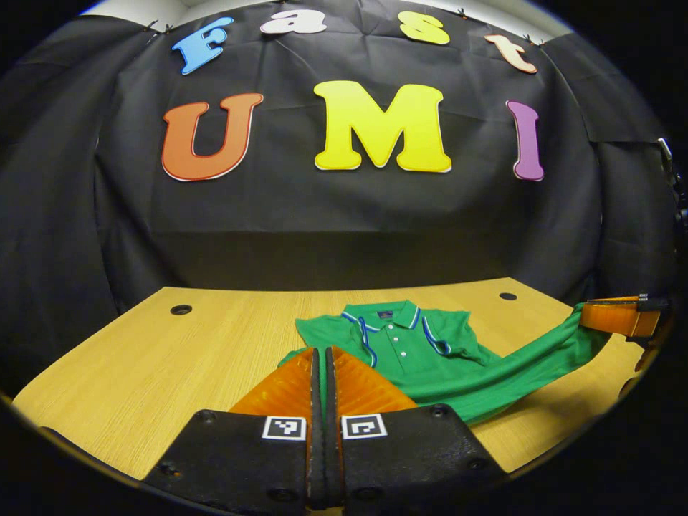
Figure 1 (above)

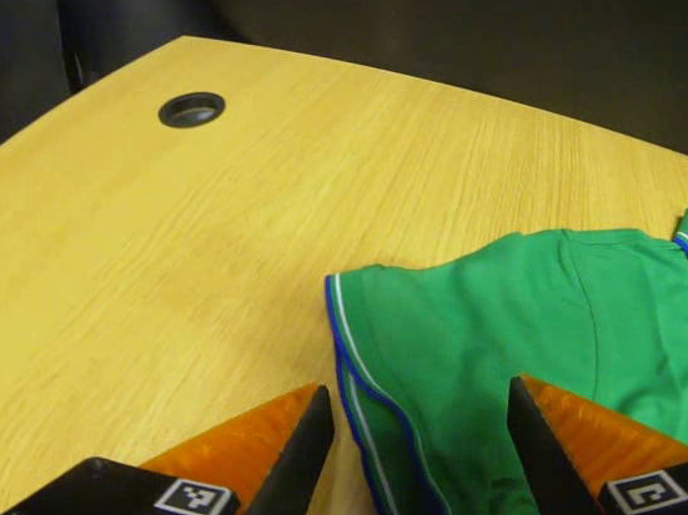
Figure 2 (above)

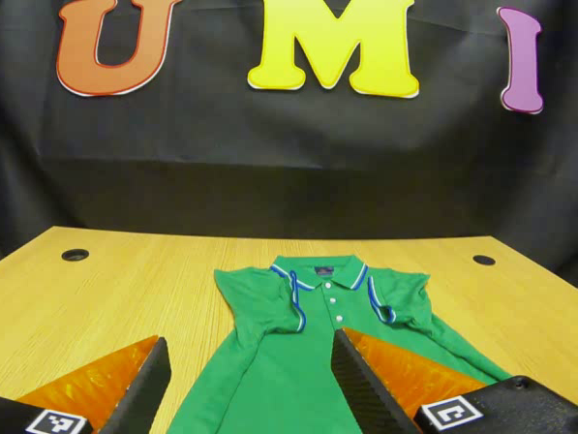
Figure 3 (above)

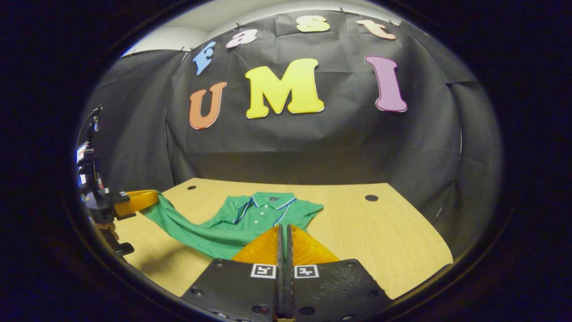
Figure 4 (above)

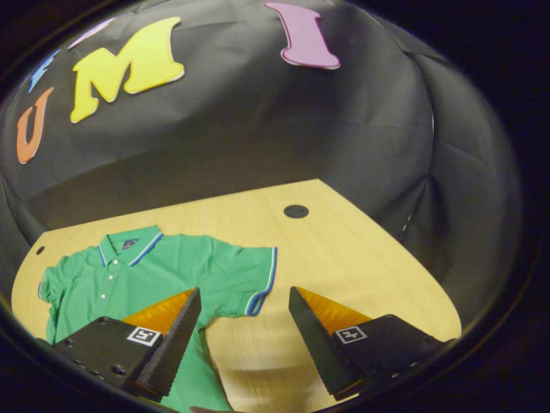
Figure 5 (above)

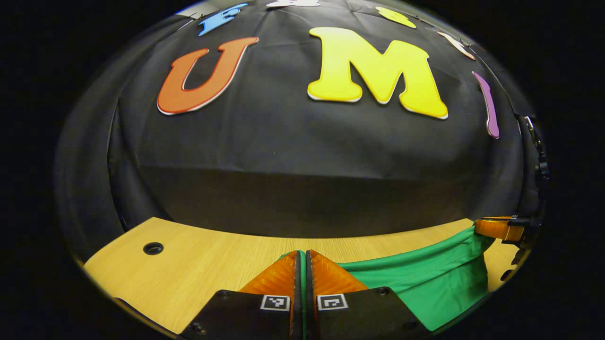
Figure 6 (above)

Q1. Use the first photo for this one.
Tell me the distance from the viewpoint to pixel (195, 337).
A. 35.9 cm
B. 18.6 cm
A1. A

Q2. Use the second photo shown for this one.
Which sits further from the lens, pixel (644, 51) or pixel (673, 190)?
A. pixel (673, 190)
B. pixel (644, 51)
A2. A

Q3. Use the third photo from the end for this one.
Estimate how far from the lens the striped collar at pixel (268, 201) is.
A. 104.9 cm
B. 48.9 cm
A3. B

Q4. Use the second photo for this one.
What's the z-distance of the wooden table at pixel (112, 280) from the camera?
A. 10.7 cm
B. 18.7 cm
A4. B

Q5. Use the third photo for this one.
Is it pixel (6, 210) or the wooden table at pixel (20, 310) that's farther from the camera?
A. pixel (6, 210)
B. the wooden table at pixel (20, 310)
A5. A

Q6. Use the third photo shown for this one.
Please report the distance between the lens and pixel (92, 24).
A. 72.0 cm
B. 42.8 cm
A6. B

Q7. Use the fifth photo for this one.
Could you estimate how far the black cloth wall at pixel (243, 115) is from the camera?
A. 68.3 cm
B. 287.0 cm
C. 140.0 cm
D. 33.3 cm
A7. D

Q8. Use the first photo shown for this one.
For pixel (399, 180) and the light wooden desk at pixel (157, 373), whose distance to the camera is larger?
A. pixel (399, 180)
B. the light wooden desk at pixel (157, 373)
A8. A

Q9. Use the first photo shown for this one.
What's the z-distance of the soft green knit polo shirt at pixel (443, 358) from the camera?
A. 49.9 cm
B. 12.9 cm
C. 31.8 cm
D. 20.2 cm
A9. C

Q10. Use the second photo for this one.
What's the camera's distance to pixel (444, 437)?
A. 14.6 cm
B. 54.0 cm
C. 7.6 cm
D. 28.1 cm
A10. A

